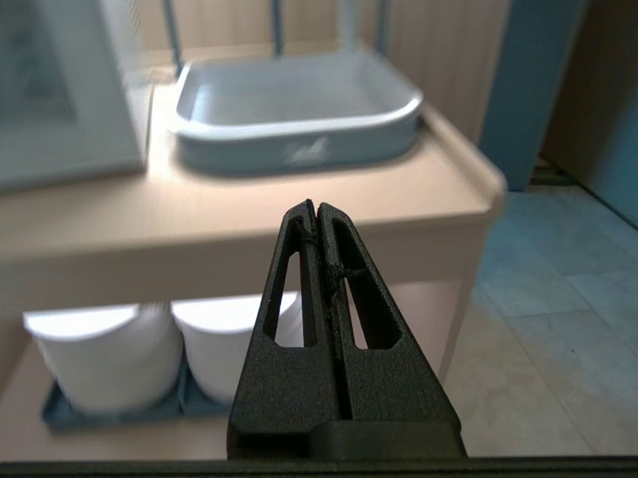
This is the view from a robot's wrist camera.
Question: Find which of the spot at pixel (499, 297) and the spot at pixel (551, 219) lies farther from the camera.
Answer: Checking the spot at pixel (499, 297) against the spot at pixel (551, 219), the farther from the camera turns out to be the spot at pixel (551, 219).

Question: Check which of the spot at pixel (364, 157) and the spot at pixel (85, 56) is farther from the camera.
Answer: When the spot at pixel (364, 157) and the spot at pixel (85, 56) are compared by camera distance, the farther is the spot at pixel (364, 157).

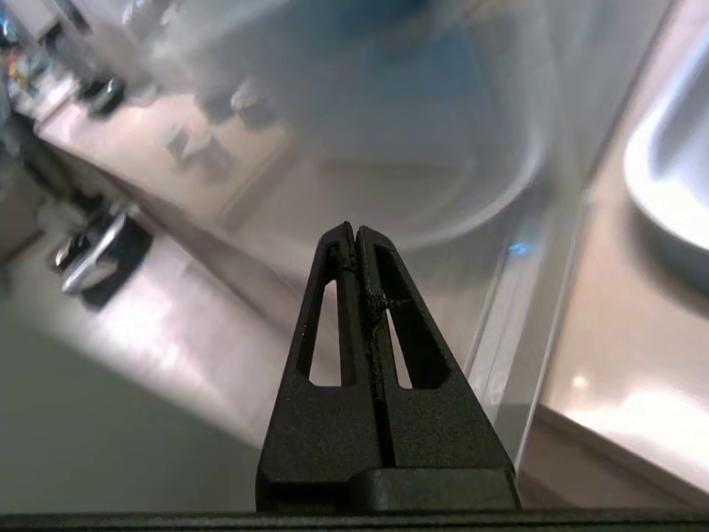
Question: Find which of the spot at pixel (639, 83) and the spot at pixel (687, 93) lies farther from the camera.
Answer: Checking the spot at pixel (639, 83) against the spot at pixel (687, 93), the farther from the camera turns out to be the spot at pixel (639, 83).

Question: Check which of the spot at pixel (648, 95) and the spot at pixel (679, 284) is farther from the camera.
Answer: When the spot at pixel (648, 95) and the spot at pixel (679, 284) are compared by camera distance, the farther is the spot at pixel (648, 95).

